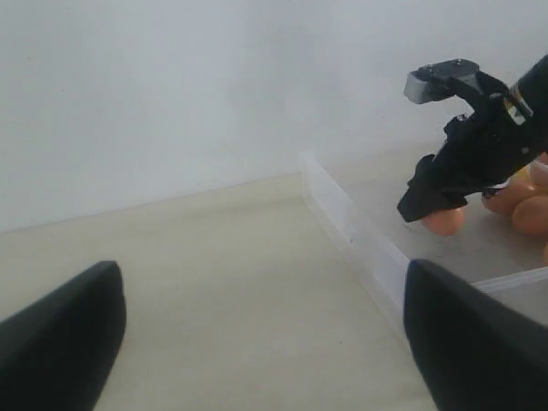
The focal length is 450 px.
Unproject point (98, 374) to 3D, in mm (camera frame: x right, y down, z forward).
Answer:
(-41, 39, 106)

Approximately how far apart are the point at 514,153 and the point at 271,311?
250mm

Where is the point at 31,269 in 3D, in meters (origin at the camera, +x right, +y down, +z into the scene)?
(-0.282, 0.074, 0.525)

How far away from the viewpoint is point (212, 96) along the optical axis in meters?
0.57

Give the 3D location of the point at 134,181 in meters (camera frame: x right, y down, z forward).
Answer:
(-0.190, -0.032, 0.607)

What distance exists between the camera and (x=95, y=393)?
105 mm

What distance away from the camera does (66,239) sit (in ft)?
1.90

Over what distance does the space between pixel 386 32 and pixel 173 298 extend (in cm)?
43.1

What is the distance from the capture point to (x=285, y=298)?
0.43 m

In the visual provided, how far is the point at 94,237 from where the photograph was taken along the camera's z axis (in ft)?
1.89

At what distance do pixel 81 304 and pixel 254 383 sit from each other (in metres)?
0.28

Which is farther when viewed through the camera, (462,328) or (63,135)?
(63,135)

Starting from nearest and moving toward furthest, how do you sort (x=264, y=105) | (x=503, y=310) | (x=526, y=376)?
(x=526, y=376)
(x=503, y=310)
(x=264, y=105)

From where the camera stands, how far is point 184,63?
0.54m

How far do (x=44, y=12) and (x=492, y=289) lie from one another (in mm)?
511

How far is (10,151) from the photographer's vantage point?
547 millimetres

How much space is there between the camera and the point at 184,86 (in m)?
0.56

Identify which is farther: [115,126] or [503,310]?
[115,126]

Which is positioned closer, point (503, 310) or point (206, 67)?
point (503, 310)

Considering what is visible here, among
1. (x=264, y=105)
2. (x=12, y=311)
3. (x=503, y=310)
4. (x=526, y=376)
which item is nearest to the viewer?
(x=526, y=376)

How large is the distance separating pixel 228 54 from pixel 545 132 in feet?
1.18

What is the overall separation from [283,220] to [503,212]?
25.0 cm

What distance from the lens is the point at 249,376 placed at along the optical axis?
355mm
